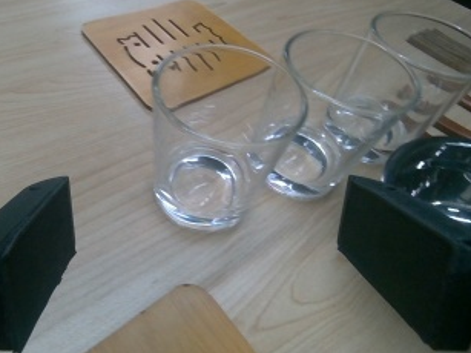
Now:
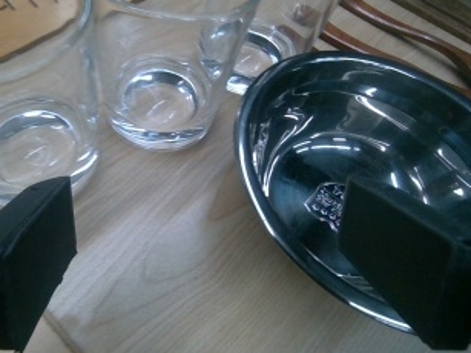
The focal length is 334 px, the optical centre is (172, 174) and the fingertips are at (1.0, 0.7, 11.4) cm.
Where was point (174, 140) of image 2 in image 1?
[305, 191]
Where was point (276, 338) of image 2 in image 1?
out of view
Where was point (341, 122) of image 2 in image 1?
[460, 195]
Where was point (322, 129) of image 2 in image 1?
[444, 199]
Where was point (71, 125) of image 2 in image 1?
[234, 174]
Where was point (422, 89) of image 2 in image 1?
out of view
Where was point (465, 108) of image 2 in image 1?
out of view
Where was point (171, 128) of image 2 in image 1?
[303, 181]
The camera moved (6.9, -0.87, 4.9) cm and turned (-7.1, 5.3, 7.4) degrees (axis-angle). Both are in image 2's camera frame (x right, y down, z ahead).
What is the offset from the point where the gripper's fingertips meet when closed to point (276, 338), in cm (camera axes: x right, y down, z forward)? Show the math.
Same point in image 1: out of view, so can't triangulate
Depth by eye ≈ 14.3 cm
Right of the camera = (x - centre x) * depth / focal length = (276 - 172) * 14.3 / 334 = 4.5 cm
Down from the camera = (y - centre y) * depth / focal length = (338 - 174) * 14.3 / 334 = 7.0 cm
Offset = (right, down, depth) - fingertips = (4.5, 7.0, 14.3) - (1.0, 0.7, 11.4) = (3.5, 6.3, 2.9) cm
Is that point where the fingertips would close? no
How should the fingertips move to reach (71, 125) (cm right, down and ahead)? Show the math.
Same point in image 1: (234, 174)
Lens distortion: small
Without the rotation = (234, 174) rotated by (7.1, -5.3, -7.4) degrees = (200, 127)
Disparity in x = 200 - 71 = 129 px
Pixels from centre = 200 - 172 = 28 px
Depth = (focal length * move right - pixels from centre * move ahead) / disparity = (334 * 6.9 - 28 * 4.9) / 129 = (2304.6 - 137.2) / 129 = 2167.4 / 129 = 16.8 cm
Right of the camera = (x - centre x) * depth / focal length = (71 - 172) * 16.8 / 334 = -5.1 cm
Down from the camera = (y - centre y) * depth / focal length = (125 - 174) * 16.8 / 334 = -2.5 cm
Offset = (right, down, depth) - fingertips = (-5.1, -2.5, 16.8) - (1.0, 0.7, 11.4) = (-6.1, -3.2, 5.4) cm
Is that point where the fingertips would close? no
